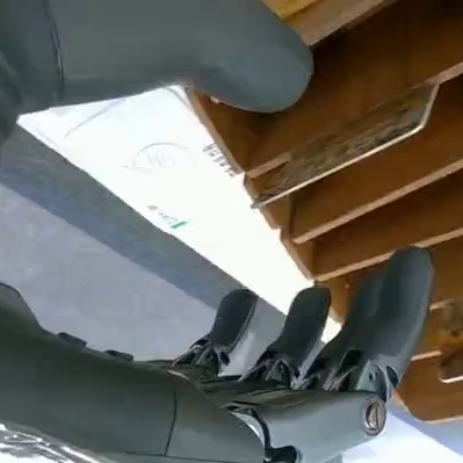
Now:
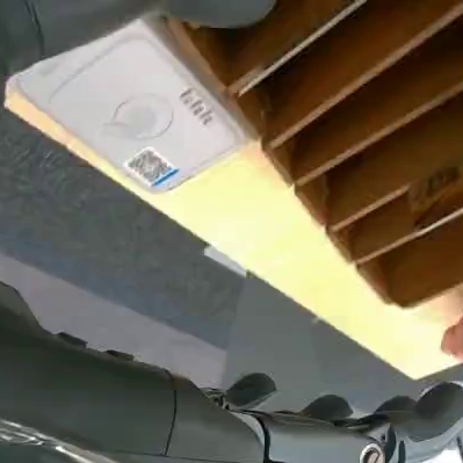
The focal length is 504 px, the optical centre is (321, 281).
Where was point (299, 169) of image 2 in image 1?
[320, 267]
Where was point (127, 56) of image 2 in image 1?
[149, 104]
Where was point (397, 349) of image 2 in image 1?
hidden
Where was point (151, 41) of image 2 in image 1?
[176, 92]
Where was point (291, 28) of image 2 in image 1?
[327, 116]
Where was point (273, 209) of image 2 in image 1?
hidden
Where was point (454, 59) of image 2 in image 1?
out of view
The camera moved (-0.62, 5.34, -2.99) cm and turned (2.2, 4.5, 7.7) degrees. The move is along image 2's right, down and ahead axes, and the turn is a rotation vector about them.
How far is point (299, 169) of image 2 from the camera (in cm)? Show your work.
Same point in image 1: (320, 267)
Lens distortion: small
Without the rotation = (320, 267) rotated by (-2.2, -4.5, -7.7) degrees = (280, 289)
Parallax in y = 289 - 169 = 120 px
Pixels from centre = 289 - 281 = 8 px
Depth = (focal length * move down - pixels from centre * move ahead) / parallax = (504 * 5.34 - 8 * (-2.99)) / 120 = (2691.36 - (-23.92)) / 120 = 2715.28 / 120 = 22.6 cm
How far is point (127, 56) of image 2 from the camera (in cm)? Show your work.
Same point in image 1: (149, 104)
Lens distortion: small
Without the rotation = (149, 104) rotated by (-2.2, -4.5, -7.7) degrees = (84, 148)
Parallax in y = 148 - 56 = 92 px
Pixels from centre = 148 - 281 = -133 px
Depth = (focal length * move down - pixels from centre * move ahead) / parallax = (504 * 5.34 - (-133) * (-2.99)) / 92 = (2691.36 - 397.67) / 92 = 2293.69 / 92 = 24.9 cm
